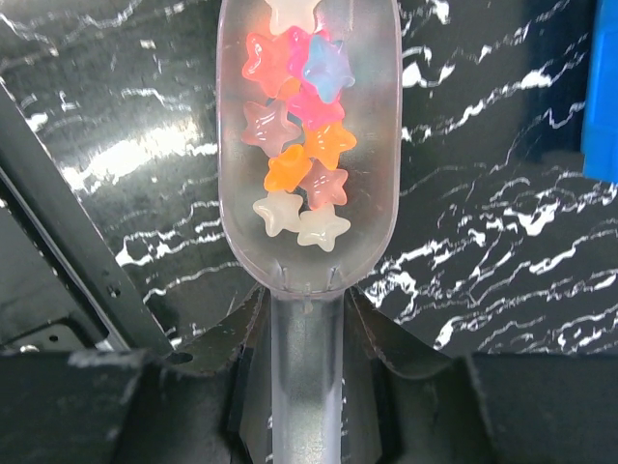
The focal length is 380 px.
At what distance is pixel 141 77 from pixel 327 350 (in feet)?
0.714

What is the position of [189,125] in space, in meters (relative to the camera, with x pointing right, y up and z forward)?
(-0.085, 0.076, 0.259)

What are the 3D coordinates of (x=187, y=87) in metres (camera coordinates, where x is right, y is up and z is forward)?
(-0.083, 0.099, 0.251)

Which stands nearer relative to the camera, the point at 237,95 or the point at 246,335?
the point at 246,335

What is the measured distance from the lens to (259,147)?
117 millimetres

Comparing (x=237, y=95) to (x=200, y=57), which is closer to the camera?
(x=237, y=95)

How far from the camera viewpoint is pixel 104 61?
0.236m

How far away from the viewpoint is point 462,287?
36.1 centimetres

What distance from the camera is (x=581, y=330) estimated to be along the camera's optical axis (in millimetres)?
420

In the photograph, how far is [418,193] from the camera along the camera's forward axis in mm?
315

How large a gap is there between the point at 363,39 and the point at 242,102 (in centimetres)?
4.1

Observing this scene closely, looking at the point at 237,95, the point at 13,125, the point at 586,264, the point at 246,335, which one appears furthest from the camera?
the point at 586,264

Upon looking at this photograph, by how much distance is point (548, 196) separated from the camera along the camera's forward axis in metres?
0.345

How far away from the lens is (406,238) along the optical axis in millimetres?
328

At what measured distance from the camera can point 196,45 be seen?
0.243m

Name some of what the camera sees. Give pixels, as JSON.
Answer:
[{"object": "clear scoop", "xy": [309, 232]}]

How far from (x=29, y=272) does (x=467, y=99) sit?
35.3 cm

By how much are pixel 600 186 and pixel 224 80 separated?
0.382 m
